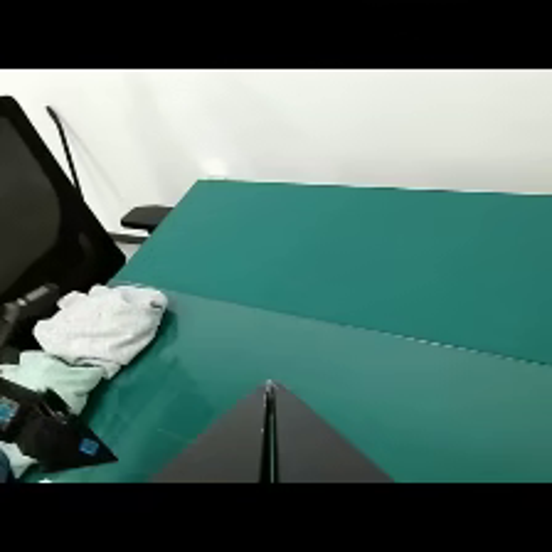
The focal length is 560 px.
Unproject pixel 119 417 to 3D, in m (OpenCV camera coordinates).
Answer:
(-0.181, 0.167, 0.855)

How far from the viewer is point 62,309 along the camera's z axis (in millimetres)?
1055

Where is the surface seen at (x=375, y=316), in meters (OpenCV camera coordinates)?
(0.198, 0.014, 0.818)

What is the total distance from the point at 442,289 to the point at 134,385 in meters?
0.487

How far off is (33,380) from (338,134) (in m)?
0.690

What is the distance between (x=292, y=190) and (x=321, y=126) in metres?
0.137

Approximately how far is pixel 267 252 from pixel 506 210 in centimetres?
39.2

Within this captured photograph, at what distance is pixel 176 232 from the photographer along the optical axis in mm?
1173

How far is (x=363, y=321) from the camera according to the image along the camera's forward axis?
82.1 centimetres

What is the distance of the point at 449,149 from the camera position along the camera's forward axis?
0.944 metres

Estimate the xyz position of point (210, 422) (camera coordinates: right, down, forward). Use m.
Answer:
(-0.040, 0.160, 0.785)

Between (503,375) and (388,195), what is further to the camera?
(388,195)

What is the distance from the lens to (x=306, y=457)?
0.386 feet

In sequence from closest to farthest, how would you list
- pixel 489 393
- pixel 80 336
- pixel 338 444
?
1. pixel 338 444
2. pixel 489 393
3. pixel 80 336

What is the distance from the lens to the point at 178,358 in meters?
0.899

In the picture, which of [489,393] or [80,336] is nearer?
[489,393]

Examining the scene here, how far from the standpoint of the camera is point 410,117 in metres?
0.942

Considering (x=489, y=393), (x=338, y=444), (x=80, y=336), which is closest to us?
(x=338, y=444)

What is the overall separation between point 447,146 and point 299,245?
0.960 feet

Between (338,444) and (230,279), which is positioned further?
(230,279)

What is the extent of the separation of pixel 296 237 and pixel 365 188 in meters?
0.166

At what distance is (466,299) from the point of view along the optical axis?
782 millimetres

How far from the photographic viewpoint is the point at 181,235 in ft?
3.799
